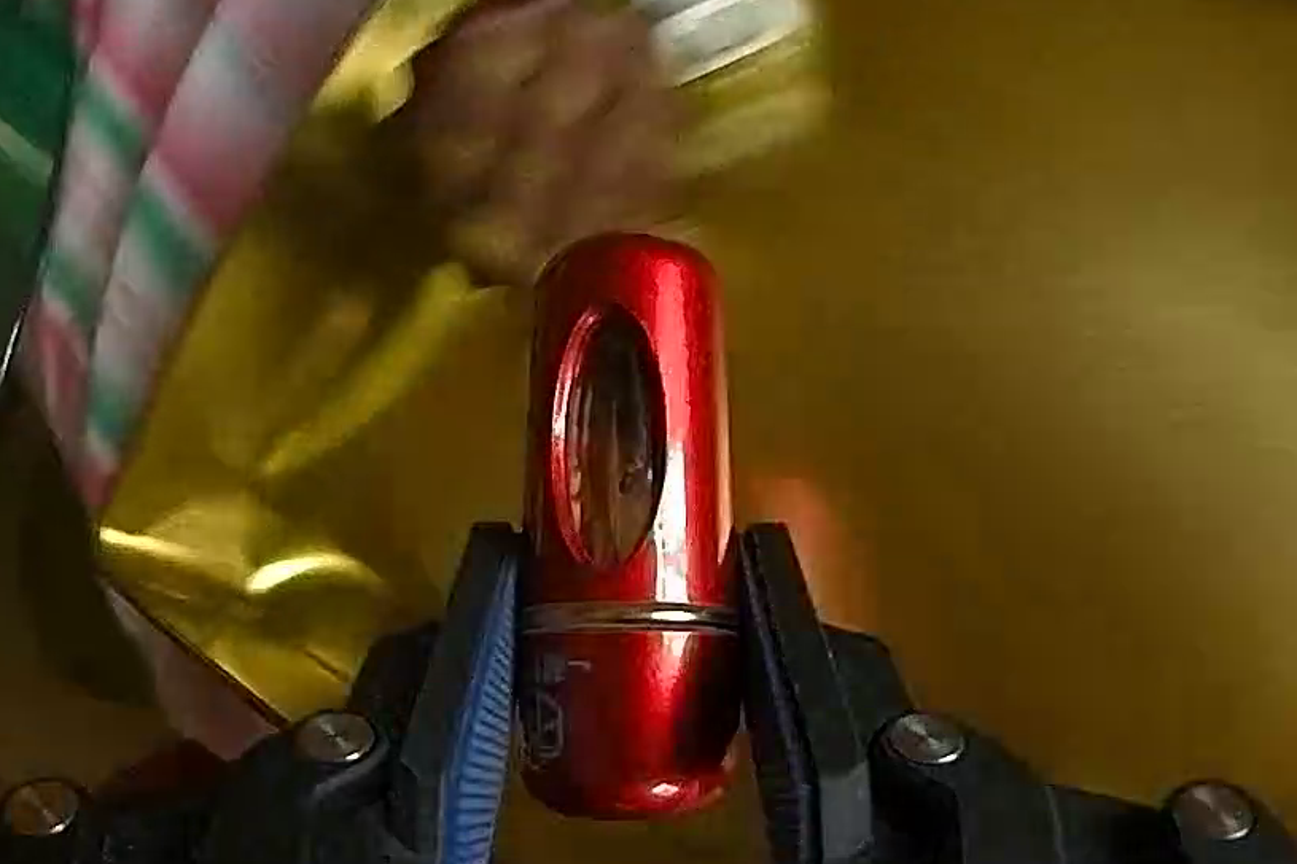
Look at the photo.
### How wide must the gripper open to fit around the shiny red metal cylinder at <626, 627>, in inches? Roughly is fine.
Roughly 1in

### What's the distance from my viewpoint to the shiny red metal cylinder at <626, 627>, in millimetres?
Roughly 105mm

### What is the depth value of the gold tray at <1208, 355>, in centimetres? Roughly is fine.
Roughly 17cm

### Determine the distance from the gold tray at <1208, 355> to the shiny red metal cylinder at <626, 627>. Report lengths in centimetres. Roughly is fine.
Roughly 14cm

